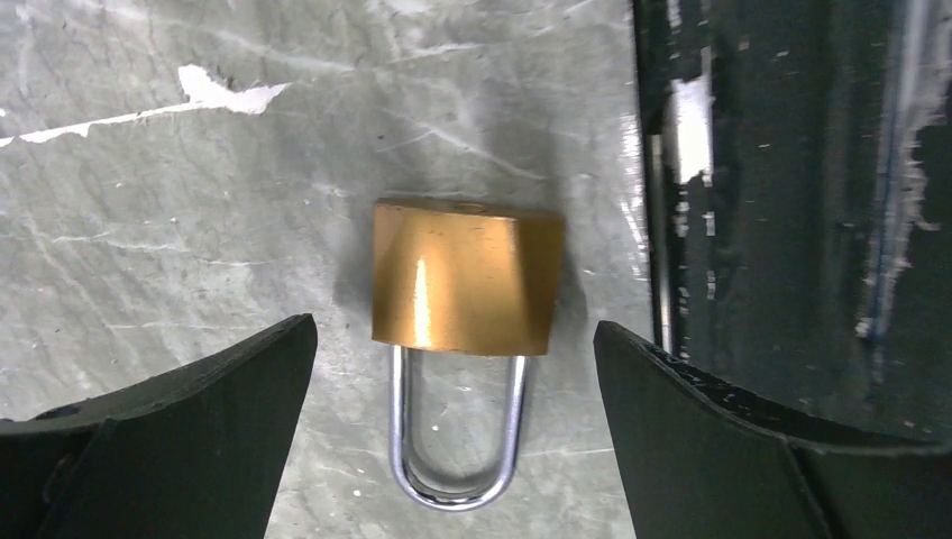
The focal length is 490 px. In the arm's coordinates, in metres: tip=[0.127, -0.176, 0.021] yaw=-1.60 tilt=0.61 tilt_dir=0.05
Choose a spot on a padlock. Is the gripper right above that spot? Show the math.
Padlock: at (467, 255)
Where the gripper would land: (455, 329)
Error right in the image ~ 0.004 m
Error up in the image ~ 0.024 m
Image right, in the arm's axes = (cos(yaw), sin(yaw)) = (cos(-1.60), sin(-1.60)) = (-0.029, -1.000)
Image up, in the arm's axes = (-sin(yaw), cos(yaw)) = (1.000, -0.029)
Move = error right * image right + error up * image up = 0.004 * (-0.029, -1.000) + 0.024 * (1.000, -0.029) = (0.024, -0.005) m
Goal = tip + move = (0.127, -0.176) + (0.024, -0.005) = (0.151, -0.181) m
Length of the move = sqrt(0.024**2 + (-0.005)**2) = 0.025 m
Lined up (within 0.02 m)? 0.025 >= 0.02, so no
